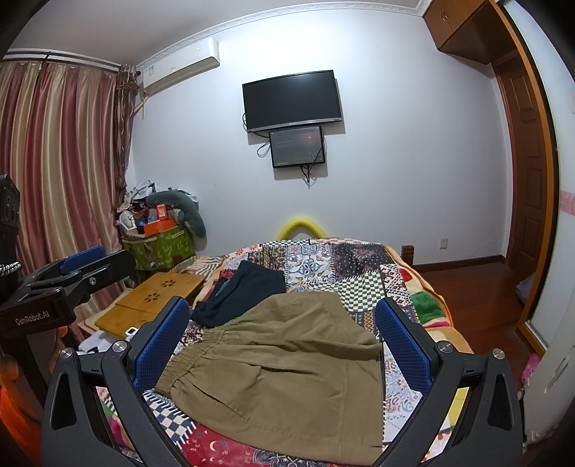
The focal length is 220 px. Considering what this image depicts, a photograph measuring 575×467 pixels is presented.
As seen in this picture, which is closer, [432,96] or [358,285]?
[358,285]

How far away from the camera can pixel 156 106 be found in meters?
1.71

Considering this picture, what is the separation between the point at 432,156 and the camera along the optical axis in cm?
141.1

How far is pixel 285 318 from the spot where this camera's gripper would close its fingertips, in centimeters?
40.2

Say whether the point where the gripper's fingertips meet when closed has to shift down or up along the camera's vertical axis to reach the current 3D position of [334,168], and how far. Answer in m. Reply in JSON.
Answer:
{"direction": "up", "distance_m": 0.569}

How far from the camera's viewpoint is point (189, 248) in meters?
1.89

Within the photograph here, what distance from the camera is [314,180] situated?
166.9 centimetres

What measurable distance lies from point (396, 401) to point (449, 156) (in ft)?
6.23

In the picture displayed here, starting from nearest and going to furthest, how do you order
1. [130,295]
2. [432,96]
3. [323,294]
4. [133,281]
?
[323,294]
[130,295]
[432,96]
[133,281]

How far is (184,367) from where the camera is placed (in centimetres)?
31.2

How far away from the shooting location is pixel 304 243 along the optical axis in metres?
1.08

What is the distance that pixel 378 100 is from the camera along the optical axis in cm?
137.0

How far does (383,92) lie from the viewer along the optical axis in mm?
1339

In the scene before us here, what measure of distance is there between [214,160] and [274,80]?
84.0 cm

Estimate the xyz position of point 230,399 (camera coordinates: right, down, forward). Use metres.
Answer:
(-0.071, 0.226, 0.245)

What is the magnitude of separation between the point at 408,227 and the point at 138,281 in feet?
7.95

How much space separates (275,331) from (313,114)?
152.2cm

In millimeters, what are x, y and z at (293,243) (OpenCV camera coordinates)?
(59, 26, 1075)

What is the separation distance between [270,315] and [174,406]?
315 mm

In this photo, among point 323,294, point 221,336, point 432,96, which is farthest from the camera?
point 432,96

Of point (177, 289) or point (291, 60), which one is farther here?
point (291, 60)

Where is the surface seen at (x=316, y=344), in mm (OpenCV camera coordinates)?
(70, 216, 411)

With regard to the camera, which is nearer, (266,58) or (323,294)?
(323,294)

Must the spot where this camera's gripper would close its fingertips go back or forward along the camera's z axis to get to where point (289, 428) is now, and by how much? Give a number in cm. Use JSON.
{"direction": "forward", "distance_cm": 8.6}

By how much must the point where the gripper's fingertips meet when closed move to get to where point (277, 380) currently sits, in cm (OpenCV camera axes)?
(-0.7, 18.7, 16.8)

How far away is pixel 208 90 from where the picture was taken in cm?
158.6

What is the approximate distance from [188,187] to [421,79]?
229.7 centimetres
